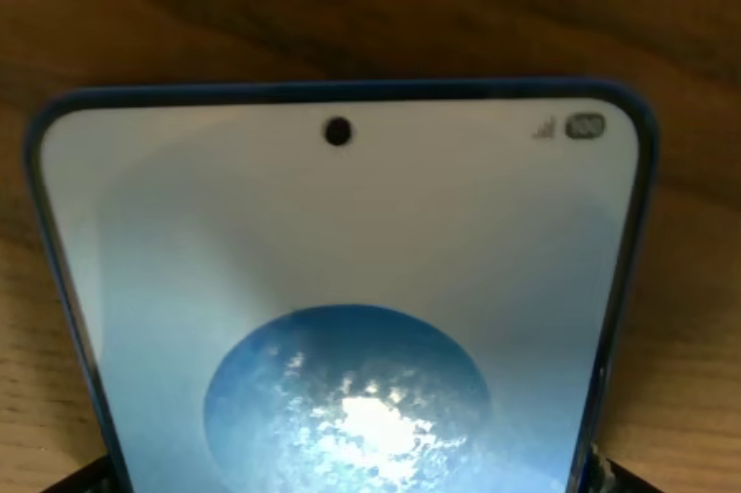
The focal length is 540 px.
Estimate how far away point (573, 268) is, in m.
0.07
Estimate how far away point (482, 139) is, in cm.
6.3
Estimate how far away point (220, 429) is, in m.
0.08
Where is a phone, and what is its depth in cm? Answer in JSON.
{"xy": [343, 247], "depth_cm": 6.9}
